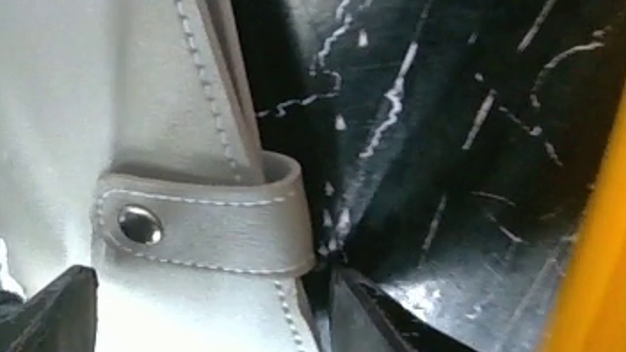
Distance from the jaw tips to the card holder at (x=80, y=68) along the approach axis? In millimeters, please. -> Approximately 19 mm
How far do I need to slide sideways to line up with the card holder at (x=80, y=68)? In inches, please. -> Left: 1.0 in
